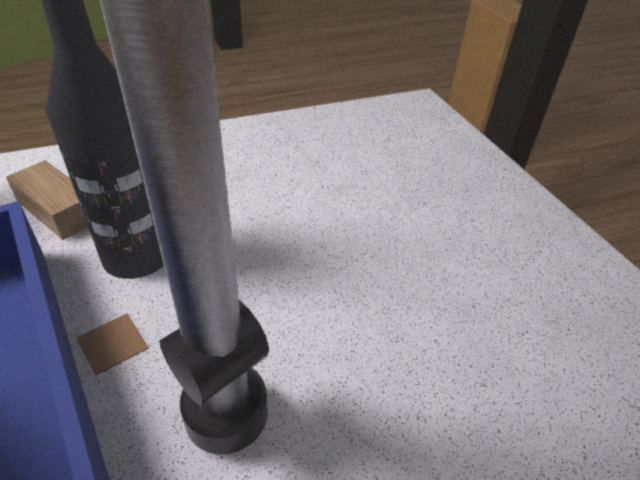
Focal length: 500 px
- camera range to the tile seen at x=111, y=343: 0.477 m
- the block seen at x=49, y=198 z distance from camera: 0.577 m
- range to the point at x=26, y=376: 0.448 m
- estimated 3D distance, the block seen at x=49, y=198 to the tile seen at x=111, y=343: 0.209 m
